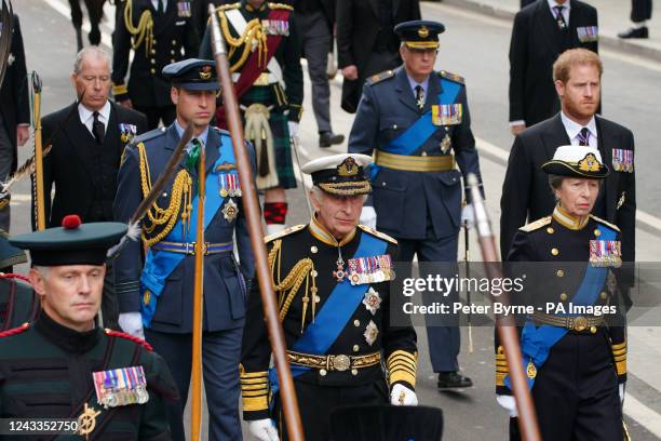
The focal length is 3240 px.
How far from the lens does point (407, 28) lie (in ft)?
64.5

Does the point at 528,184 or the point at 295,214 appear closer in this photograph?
the point at 528,184

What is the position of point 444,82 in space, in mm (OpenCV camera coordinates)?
(709, -857, 20172)

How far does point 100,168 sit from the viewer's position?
63.3 ft

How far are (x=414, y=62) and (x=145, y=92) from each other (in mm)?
7540

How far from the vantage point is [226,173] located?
16250 mm

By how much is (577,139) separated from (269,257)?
3.79 m

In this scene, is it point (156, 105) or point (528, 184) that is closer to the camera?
point (528, 184)

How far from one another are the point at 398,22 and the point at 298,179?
2.15m

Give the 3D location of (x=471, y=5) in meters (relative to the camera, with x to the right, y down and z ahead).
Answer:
(2.22, -3.38, 51.12)

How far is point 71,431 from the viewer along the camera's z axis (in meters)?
10.5

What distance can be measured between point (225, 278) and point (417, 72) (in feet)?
13.1

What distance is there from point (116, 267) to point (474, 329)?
680 centimetres

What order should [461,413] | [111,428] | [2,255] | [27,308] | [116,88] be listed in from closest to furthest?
1. [111,428]
2. [27,308]
3. [2,255]
4. [461,413]
5. [116,88]

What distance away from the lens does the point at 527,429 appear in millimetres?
7855

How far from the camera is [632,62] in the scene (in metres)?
41.7

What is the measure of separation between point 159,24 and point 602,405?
1307 cm

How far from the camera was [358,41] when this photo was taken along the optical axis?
29187 mm

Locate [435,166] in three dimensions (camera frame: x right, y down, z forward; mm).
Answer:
(654, -332, 20125)

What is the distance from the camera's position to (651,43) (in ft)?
141

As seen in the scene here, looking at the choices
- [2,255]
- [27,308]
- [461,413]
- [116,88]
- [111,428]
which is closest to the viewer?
[111,428]

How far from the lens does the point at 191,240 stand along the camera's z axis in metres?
16.0

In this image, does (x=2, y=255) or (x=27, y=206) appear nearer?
(x=2, y=255)
